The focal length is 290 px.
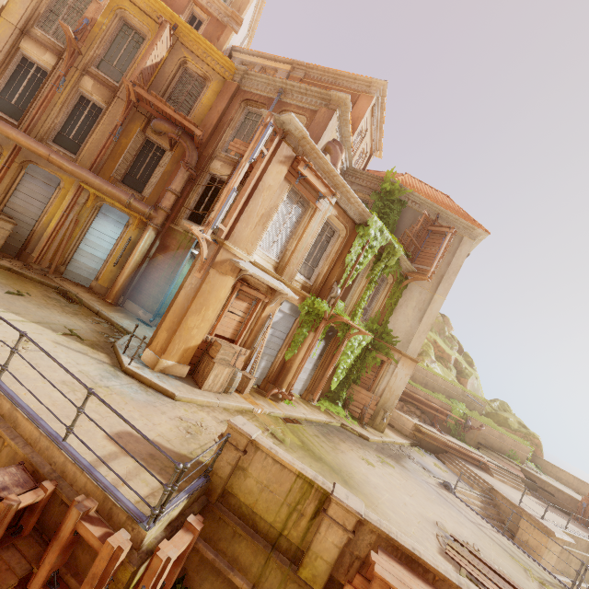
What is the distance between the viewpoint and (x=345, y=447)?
11.7 m

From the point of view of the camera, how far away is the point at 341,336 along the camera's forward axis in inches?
589

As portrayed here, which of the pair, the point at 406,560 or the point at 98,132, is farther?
the point at 98,132

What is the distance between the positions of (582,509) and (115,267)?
3123 cm

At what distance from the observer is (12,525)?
14.2ft

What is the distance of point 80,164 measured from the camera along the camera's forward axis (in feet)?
43.2

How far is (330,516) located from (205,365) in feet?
19.6

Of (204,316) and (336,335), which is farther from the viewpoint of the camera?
(336,335)

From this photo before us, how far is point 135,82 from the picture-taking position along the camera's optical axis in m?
12.0

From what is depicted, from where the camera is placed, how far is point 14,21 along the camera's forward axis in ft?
38.6

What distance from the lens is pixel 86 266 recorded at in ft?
45.7

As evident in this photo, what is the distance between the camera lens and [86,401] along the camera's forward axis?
4.90 m

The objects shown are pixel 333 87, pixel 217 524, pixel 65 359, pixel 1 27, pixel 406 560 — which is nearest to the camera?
pixel 406 560

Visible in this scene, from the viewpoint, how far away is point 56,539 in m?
4.03

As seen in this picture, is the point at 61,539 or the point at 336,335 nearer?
the point at 61,539

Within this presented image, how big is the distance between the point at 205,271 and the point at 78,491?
6072 millimetres

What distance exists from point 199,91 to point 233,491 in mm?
16964

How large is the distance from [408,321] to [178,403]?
1334 centimetres

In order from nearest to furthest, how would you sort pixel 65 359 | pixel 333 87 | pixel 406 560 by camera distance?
pixel 406 560 < pixel 65 359 < pixel 333 87

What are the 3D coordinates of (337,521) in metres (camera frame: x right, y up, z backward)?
(0.76, -4.01, -5.21)

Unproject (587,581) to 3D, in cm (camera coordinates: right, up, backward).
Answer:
(1516, -1483, -1523)

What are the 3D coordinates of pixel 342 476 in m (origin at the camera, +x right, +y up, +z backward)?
(1.49, -5.62, -9.10)

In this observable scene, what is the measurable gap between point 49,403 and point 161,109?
40.2ft
